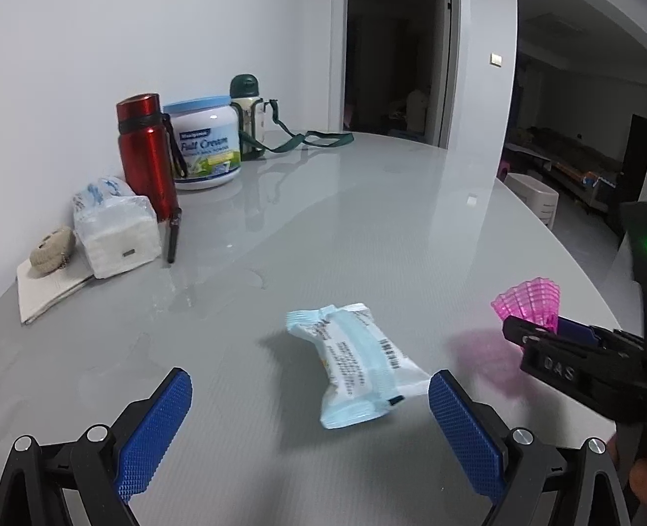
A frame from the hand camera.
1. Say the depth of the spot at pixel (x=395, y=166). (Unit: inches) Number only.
25.8
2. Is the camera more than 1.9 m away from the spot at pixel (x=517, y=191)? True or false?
False
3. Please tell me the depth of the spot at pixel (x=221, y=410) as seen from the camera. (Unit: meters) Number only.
0.175
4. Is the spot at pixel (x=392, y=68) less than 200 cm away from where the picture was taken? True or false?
False
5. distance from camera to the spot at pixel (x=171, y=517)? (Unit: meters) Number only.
0.108
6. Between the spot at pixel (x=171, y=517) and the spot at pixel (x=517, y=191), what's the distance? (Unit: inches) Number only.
71.8
